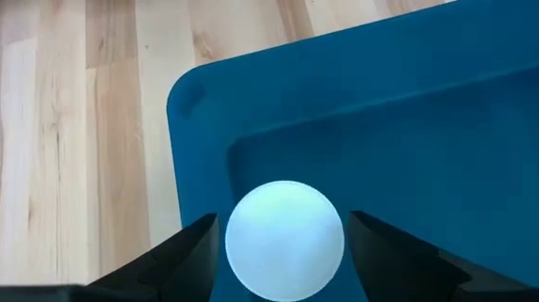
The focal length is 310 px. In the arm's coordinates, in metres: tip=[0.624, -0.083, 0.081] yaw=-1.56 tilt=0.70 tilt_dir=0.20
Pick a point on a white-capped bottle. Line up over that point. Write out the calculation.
White-capped bottle: at (284, 239)
Where the gripper would land: (282, 228)
Error right in the picture ≈ 0.001 m
Error up in the picture ≈ -0.004 m
Picture right, in the arm's axes = (cos(yaw), sin(yaw)) = (cos(-1.56), sin(-1.56)) = (0.011, -1.000)
Picture up, in the arm's axes = (-sin(yaw), cos(yaw)) = (1.000, 0.011)
Move = error right · picture right + error up · picture up = 0.001 · (0.011, -1.000) + (-0.004) · (1.000, 0.011) = (-0.004, -0.001) m
Goal = tip + move = (0.624, -0.083) + (-0.004, -0.001) = (0.620, -0.084) m
Distance to move = √((-0.004)² + (-0.001)²) = 0.004 m
Lined up before moving (within 0.02 m)? 0.004 < 0.02, so yes
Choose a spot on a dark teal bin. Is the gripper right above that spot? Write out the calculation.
Dark teal bin: at (401, 123)
Where the gripper would land: (282, 228)
Error right in the picture ≈ 0.073 m
Error up in the picture ≈ 0.074 m
Picture right, in the arm's axes = (cos(yaw), sin(yaw)) = (cos(-1.56), sin(-1.56)) = (0.011, -1.000)
Picture up, in the arm's axes = (-sin(yaw), cos(yaw)) = (1.000, 0.011)
Move = error right · picture right + error up · picture up = 0.073 · (0.011, -1.000) + 0.074 · (1.000, 0.011) = (0.075, -0.072) m
Goal = tip + move = (0.624, -0.083) + (0.075, -0.072) = (0.699, -0.155) m
Distance to move = √(0.075² + (-0.072)²) = 0.104 m
Lined up (within 0.02 m)? 0.104 ≥ 0.02, so no
